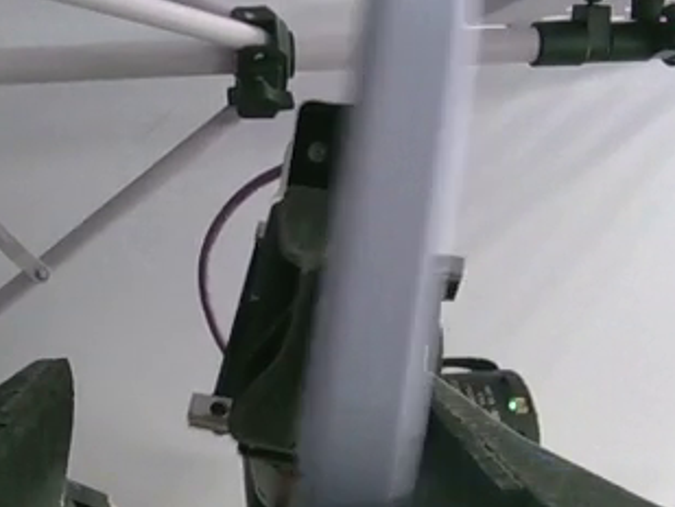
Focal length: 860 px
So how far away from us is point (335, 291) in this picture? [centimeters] Around 9.7 centimetres.
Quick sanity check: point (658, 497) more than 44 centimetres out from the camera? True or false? true
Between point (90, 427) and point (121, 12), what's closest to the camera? That's point (121, 12).
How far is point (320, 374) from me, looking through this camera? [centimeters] That's 9.7 centimetres.
